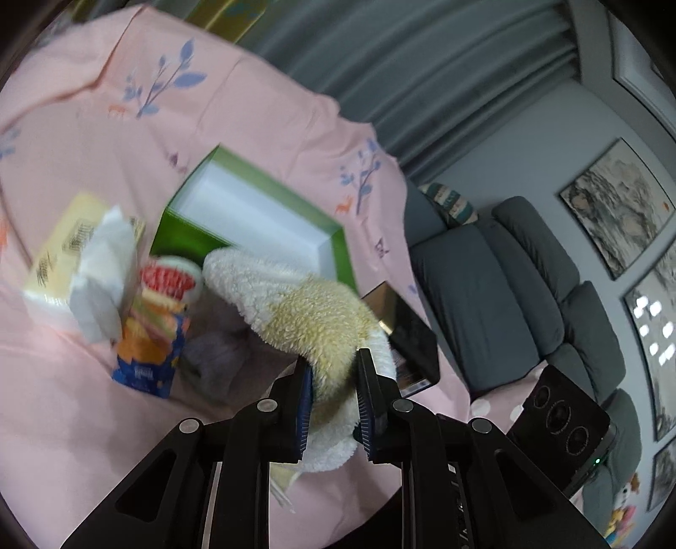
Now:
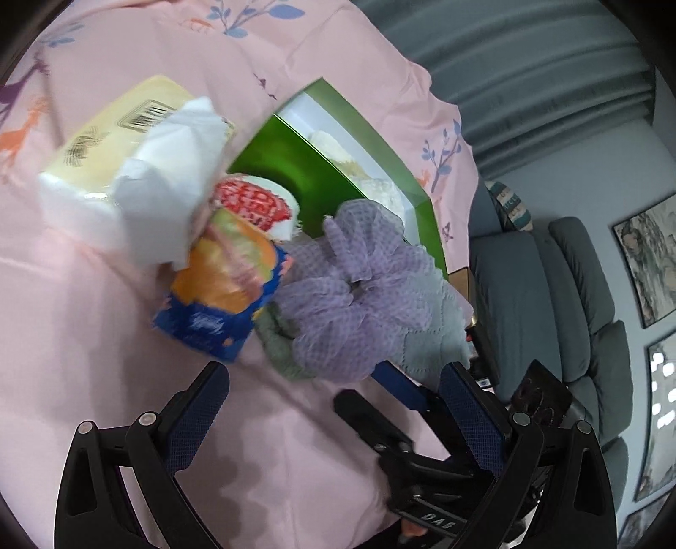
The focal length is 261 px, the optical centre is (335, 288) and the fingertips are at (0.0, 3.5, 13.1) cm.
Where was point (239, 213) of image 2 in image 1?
[158, 290]
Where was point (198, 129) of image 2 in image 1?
[113, 239]
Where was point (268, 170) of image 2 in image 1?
[176, 248]
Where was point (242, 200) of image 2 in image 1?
[158, 280]
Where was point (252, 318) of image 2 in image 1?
[172, 365]
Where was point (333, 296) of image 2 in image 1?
[222, 344]
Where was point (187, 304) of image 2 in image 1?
[129, 363]
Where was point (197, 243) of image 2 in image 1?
[126, 321]
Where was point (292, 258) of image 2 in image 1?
[188, 320]
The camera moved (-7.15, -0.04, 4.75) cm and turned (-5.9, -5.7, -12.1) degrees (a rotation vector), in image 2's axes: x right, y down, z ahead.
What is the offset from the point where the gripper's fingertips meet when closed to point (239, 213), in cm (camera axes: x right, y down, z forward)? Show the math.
Same point in image 1: (158, 290)
Lens distortion: too large to triangulate
Depth by eye ≈ 16.8 cm
Right of the camera ≈ -6.7 cm
Down from the camera ≈ -5.2 cm
From the fingertips = (right, down, depth) - fingertips = (-6.7, -5.2, 16.8) - (0.0, 3.5, 13.1) = (-6.7, -8.7, 3.7) cm
Between the fingers? no
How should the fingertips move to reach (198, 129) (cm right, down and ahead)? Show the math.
Same point in image 1: (113, 239)
Lens distortion: large, but it has little effect on this depth
Corrected for the turn = (113, 239) rotated by (5.9, 5.7, 12.1) degrees = (165, 174)
Disparity in y = 174 - 129 = 45 px
Pixels from centre = 174 - 288 = -114 px
Depth = (focal length * move down - pixels from centre * move ahead) / disparity = (261 * (-0.04) - (-114) * 4.75) / 45 = (-10.44 - (-541.5)) / 45 = 531.06 / 45 = 11.8 cm
Right of the camera ≈ -8.1 cm
Down from the camera ≈ -9.5 cm
From the fingertips = (right, down, depth) - fingertips = (-8.1, -9.5, 11.8) - (0.0, 3.5, 13.1) = (-8.1, -13.0, -1.3) cm
Between the fingers? no
